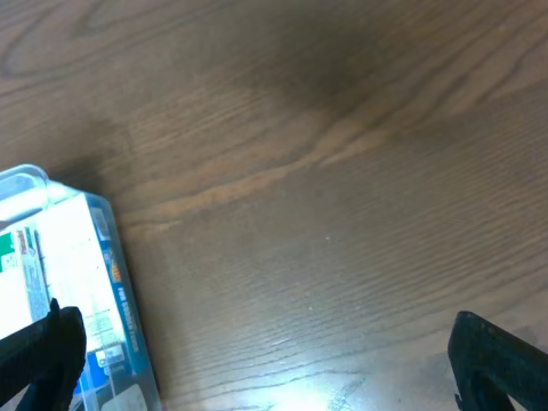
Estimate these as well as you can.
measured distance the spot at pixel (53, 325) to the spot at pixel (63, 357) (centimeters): 0.9
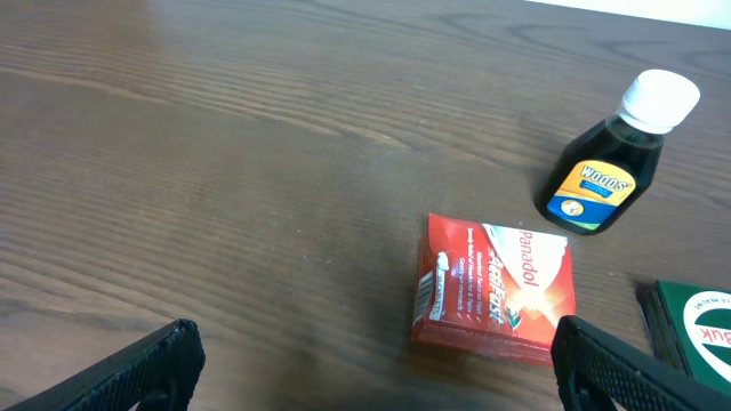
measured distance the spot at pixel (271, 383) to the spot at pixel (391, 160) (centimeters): 18.2
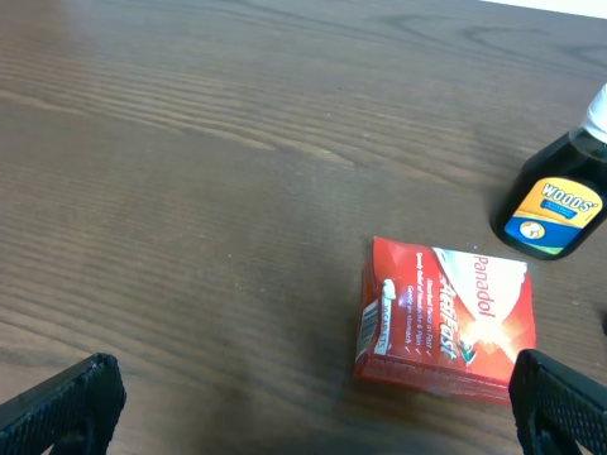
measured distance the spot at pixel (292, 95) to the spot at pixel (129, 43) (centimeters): 18.0
